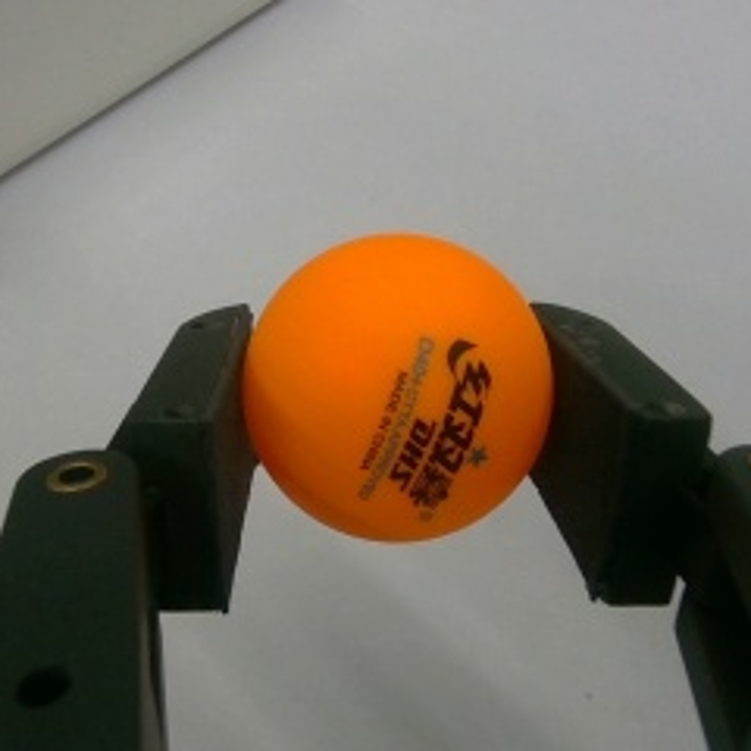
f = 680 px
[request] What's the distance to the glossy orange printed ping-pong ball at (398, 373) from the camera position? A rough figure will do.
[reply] approx. 8 cm
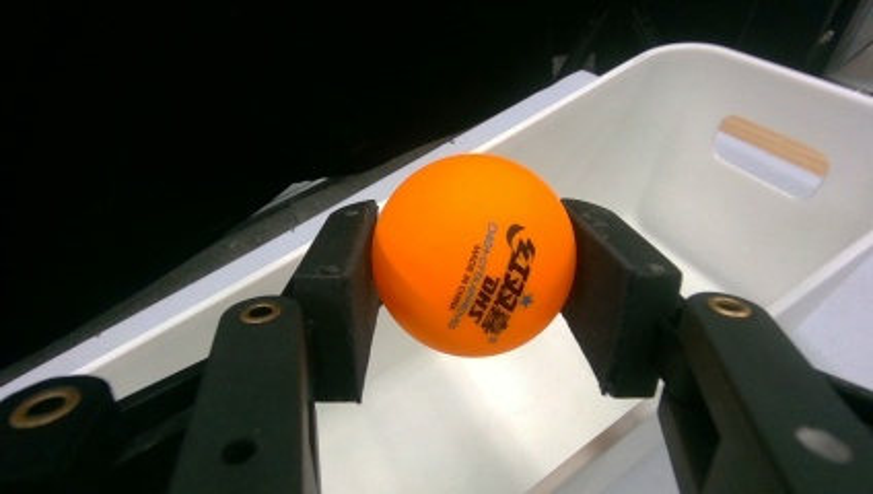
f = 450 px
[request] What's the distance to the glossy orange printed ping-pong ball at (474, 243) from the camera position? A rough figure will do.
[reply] approx. 8 cm
